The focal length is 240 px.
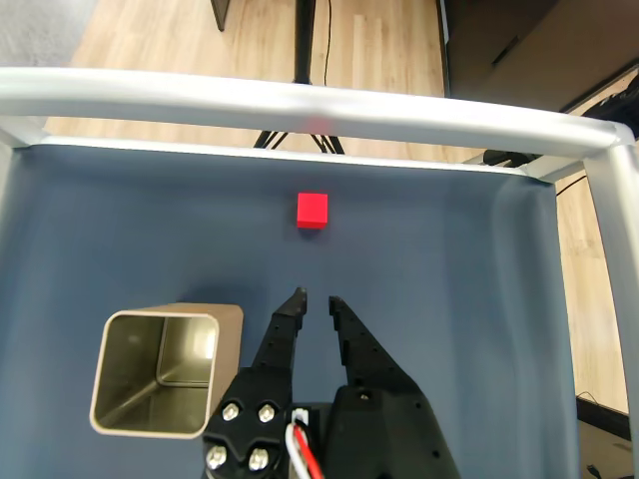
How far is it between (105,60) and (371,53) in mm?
1317

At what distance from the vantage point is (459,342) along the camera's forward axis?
10.20 inches

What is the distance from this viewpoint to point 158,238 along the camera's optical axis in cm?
25.5

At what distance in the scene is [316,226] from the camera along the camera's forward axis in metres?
0.259

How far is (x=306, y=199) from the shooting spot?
0.253 meters

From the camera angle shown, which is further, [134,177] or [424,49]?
[424,49]

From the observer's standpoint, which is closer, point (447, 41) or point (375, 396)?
point (375, 396)

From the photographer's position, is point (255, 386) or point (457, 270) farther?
point (457, 270)

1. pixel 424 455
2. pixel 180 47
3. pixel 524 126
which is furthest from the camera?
pixel 180 47

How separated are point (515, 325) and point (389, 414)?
28.2 centimetres

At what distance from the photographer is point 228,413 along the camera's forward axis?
0.252 ft

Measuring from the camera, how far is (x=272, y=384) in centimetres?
8.4

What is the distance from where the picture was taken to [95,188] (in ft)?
0.858

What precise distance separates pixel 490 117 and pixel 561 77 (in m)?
1.089

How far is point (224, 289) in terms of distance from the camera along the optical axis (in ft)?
0.826

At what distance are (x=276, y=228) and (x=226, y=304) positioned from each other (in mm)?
93

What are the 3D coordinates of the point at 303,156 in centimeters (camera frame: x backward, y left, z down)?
(-29.0, 1.1, -9.8)

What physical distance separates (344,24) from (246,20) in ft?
1.736

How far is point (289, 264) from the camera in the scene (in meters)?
0.260

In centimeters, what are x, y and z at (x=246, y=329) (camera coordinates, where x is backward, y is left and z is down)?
(-24.6, 6.6, 9.1)

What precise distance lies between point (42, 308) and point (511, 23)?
1420mm

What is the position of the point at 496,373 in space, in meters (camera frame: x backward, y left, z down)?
(-0.257, -0.194, 0.141)

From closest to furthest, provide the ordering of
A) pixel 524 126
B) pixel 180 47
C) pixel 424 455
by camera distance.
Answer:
pixel 424 455 → pixel 524 126 → pixel 180 47
